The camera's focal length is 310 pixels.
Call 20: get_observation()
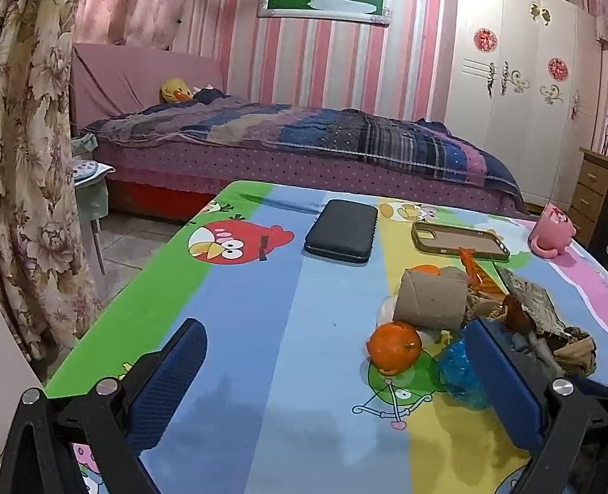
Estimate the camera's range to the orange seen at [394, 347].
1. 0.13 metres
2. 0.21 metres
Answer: 2
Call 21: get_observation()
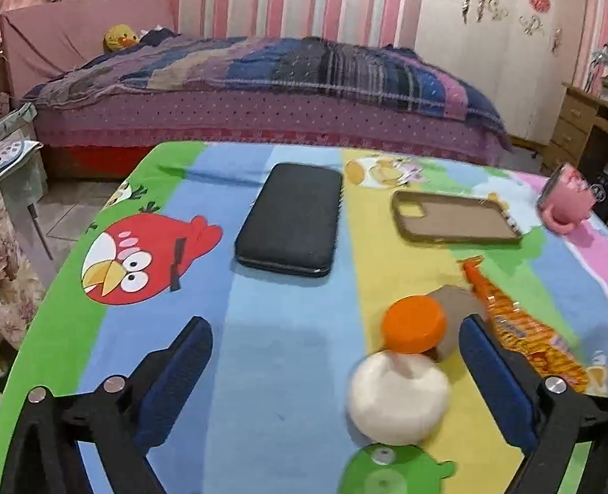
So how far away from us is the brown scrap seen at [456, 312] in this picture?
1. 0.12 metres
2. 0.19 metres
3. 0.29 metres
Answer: 2
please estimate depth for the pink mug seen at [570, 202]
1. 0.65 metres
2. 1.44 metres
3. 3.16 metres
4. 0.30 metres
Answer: 4
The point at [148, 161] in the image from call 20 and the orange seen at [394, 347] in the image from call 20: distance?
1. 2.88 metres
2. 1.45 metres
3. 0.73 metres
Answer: 2
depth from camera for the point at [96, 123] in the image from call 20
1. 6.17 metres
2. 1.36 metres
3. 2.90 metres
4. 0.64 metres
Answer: 2
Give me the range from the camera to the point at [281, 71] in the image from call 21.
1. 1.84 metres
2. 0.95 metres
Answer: 2
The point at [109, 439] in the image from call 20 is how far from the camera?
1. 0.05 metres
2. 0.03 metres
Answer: 1
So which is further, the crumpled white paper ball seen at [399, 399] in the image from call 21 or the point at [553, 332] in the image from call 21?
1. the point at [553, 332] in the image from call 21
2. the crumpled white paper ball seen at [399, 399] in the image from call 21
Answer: 1
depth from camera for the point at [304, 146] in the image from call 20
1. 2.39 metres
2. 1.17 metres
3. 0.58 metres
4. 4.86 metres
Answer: 2
